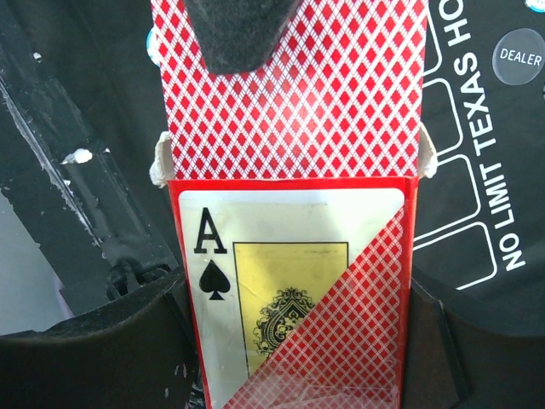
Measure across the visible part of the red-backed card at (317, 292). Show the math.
True size ≈ 5.9 cm
Opposite edges: (191, 294), (408, 292)
Size in pixels = √((408 − 191)² + (294 − 292)²) = 217 px
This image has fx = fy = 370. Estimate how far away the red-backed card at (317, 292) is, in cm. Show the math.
Distance from the camera = focal length × true size / size in pixels = 370 × 5.9 / 217 = 10.1 cm
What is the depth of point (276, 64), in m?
0.09
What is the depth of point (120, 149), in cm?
34.6
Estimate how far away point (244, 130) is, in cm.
9.0
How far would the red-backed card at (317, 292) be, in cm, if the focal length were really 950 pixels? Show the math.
Distance from the camera = focal length × true size / size in pixels = 950 × 5.9 / 217 = 25.8 cm
